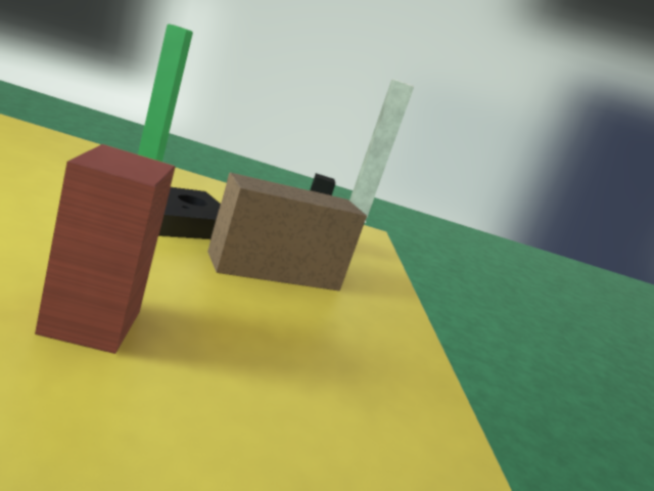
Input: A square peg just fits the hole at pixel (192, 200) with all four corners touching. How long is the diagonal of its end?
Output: 3.4 cm.
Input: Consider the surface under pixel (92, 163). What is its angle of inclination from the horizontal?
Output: 2°.
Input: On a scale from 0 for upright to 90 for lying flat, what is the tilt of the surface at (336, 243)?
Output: 0°.
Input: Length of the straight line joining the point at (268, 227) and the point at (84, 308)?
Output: 21.4 cm.
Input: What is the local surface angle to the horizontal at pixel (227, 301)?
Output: 0°.
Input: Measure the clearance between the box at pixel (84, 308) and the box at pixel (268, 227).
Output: 12.0 cm.
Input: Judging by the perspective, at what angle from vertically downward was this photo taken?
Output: 73°.
